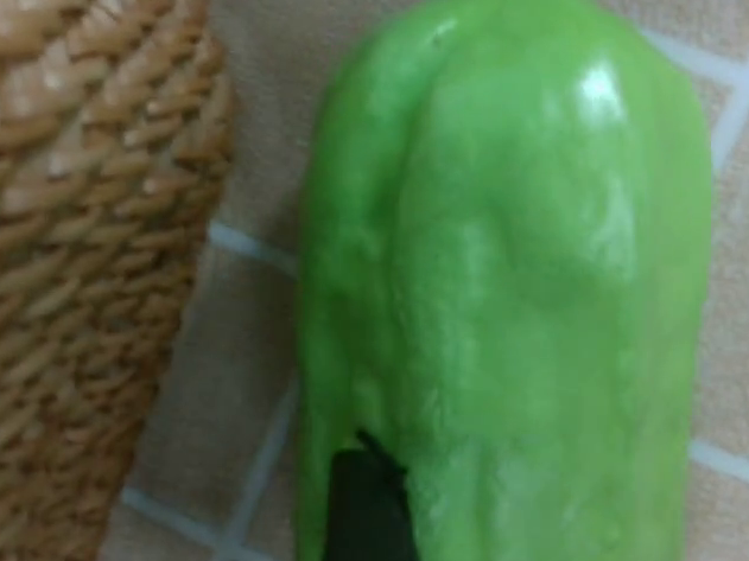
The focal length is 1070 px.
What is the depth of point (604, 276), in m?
0.103
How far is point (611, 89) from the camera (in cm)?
10.2
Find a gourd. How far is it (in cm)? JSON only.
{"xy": [513, 301], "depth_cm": 10.4}
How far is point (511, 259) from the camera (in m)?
0.103
